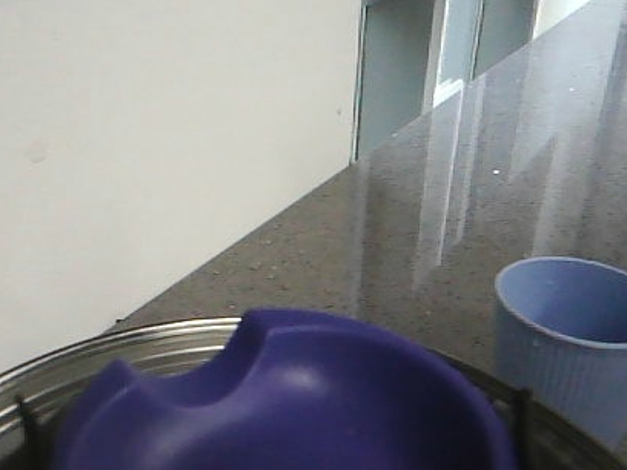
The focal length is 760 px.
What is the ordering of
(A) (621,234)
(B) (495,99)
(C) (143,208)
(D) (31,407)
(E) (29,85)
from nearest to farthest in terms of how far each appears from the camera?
(D) (31,407), (E) (29,85), (C) (143,208), (A) (621,234), (B) (495,99)

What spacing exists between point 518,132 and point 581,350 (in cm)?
59.4

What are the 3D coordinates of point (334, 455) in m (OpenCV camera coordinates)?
(0.003, 0.028, 0.096)

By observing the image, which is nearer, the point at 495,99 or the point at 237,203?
the point at 237,203

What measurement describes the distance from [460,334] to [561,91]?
648mm

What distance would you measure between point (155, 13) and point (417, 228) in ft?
0.998

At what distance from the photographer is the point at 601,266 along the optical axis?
410mm

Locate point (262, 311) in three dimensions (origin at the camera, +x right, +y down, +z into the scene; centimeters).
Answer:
(-0.7, 1.1, 10.8)

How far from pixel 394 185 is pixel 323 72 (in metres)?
0.133

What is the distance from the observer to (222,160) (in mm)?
585

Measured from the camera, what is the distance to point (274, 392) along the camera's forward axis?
101 millimetres

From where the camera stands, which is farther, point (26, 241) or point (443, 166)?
point (443, 166)

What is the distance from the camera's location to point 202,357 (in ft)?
0.659

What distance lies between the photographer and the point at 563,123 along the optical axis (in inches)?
37.19

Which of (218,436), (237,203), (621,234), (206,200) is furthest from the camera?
(621,234)

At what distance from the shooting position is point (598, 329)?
1.355 feet

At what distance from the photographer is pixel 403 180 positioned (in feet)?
2.515

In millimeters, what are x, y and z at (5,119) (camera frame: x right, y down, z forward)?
(-161, -61, 394)

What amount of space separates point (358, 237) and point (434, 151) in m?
0.230

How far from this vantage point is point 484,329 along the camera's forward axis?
1.771ft

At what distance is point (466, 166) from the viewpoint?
803mm

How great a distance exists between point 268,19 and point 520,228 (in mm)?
287

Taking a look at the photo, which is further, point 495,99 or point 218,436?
point 495,99
